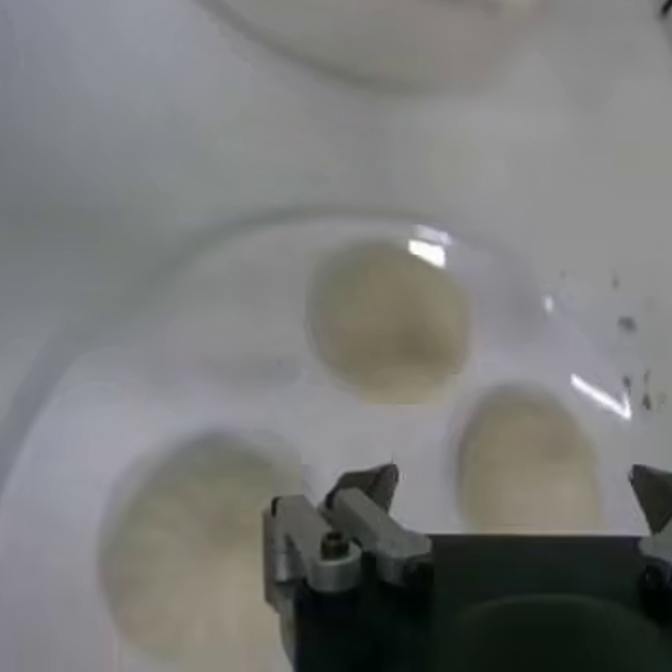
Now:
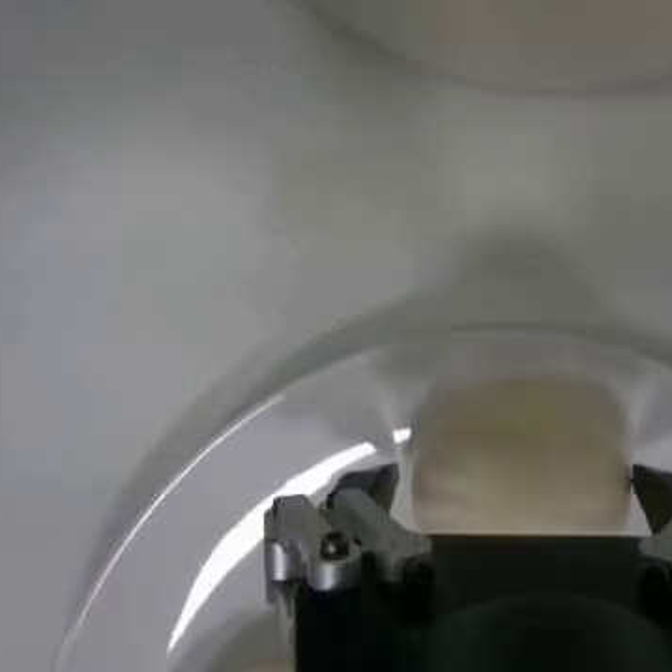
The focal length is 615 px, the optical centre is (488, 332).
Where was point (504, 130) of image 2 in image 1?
[365, 60]
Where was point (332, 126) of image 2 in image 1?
[230, 37]
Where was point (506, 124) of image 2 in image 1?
[366, 56]
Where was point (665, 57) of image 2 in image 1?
[470, 32]
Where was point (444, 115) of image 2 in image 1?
[320, 43]
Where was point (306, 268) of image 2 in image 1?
[213, 136]
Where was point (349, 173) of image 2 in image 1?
[246, 72]
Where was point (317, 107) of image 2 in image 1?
[217, 21]
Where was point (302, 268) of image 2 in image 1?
[210, 136]
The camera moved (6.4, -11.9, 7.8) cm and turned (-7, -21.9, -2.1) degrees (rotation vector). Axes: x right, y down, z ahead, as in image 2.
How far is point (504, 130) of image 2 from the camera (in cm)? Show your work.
Match in image 1: (365, 60)
Lens distortion: small
Without the rotation = (365, 60) rotated by (7, 21.9, 2.1) degrees = (615, -36)
Disparity in y = -36 - 130 = -166 px
Pixels from centre = -36 - 332 = -368 px
Depth = (focal length * move down - pixels from centre * move ahead) / disparity = (615 * (-11.9) - (-368) * 7.8) / (-166) = (-7318.5 - (-2870.4)) / (-166) = -4448.1 / (-166) = 26.8 cm
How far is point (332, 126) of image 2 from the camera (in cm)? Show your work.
Match in image 1: (230, 37)
Lens distortion: small
Without the rotation = (230, 37) rotated by (7, 21.9, 2.1) degrees = (483, -39)
Disparity in y = -39 - 126 = -165 px
Pixels from centre = -39 - 332 = -371 px
Depth = (focal length * move down - pixels from centre * move ahead) / disparity = (615 * (-11.9) - (-371) * 7.8) / (-165) = (-7318.5 - (-2893.8)) / (-165) = -4424.7 / (-165) = 26.8 cm
